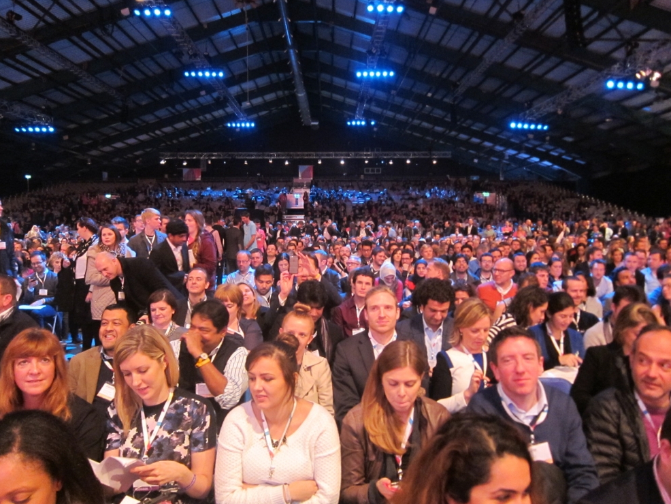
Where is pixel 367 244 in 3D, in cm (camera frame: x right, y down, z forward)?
(45, -10, 756)

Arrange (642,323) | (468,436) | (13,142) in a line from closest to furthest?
(468,436) < (642,323) < (13,142)

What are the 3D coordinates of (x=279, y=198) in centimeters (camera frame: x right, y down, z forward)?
(-270, -256, 2561)

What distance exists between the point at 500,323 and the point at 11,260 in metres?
4.63

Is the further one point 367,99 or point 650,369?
point 367,99

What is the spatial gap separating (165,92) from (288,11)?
7.66 meters

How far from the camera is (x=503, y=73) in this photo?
1545 cm

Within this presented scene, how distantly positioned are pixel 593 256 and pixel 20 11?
42.5 feet

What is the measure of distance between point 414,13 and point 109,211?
18.4m

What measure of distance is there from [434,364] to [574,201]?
879 inches

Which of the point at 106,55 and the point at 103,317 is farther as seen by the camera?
the point at 106,55

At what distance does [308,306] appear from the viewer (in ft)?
12.3

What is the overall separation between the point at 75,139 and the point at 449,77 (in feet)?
53.6

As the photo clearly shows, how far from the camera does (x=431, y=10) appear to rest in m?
11.4

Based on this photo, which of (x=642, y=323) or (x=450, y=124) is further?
(x=450, y=124)

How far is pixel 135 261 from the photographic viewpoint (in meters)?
3.90

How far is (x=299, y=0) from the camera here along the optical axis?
1504 centimetres

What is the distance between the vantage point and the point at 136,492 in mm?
2188

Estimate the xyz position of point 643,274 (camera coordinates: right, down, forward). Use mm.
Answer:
(3476, 250, 6032)

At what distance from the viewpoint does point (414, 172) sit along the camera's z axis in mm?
31534

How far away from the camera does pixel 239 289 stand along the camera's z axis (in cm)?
376

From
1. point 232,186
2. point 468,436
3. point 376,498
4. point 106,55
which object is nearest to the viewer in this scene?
point 468,436

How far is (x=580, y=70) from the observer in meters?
14.0
